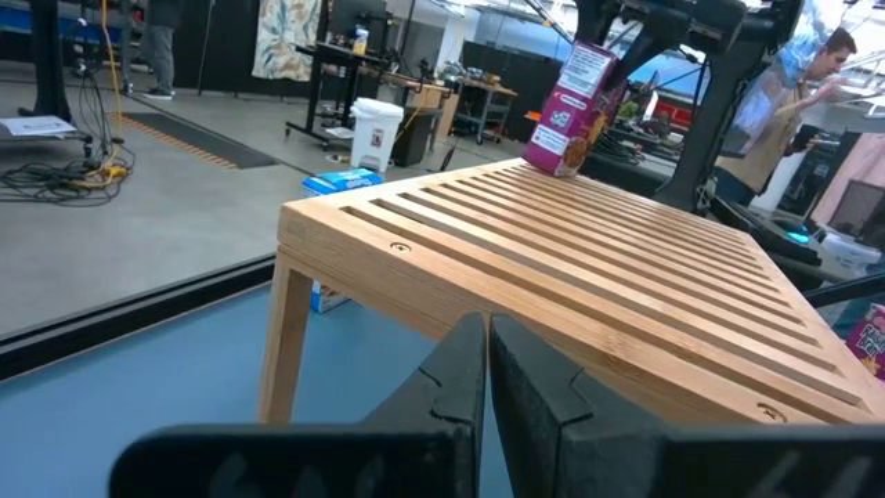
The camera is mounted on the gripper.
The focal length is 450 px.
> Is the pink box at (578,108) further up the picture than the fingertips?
Yes.
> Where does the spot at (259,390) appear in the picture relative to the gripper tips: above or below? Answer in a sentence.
The spot at (259,390) appears below the gripper tips in the picture.
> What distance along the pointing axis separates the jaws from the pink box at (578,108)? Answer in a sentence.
The fingertips would draw even with the pink box at (578,108) after a forward move of 318 mm.
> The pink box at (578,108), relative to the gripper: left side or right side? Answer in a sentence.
The side of the gripper that the pink box at (578,108) is on is the right.
